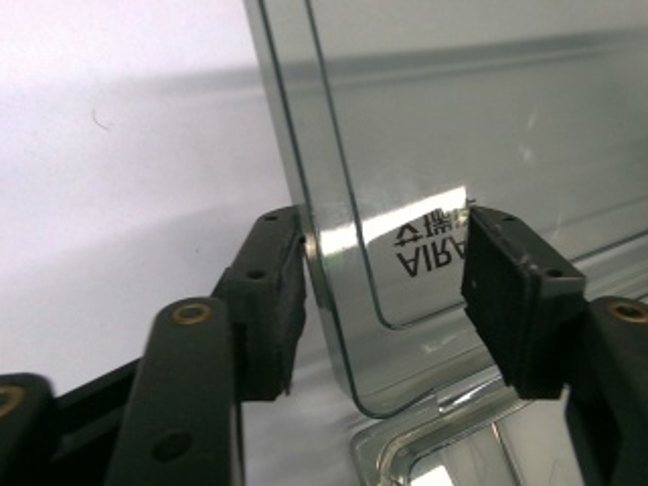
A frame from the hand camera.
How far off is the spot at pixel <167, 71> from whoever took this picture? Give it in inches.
The depth is 5.4 inches.
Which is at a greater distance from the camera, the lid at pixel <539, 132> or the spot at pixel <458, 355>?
The lid at pixel <539, 132> is deeper.
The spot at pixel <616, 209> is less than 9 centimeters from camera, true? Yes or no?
no
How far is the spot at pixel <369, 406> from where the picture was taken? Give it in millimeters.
Approximately 111 millimeters.
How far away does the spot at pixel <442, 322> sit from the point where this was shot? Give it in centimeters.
It's about 12.3 centimeters away.
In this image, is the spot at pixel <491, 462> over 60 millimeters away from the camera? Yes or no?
yes
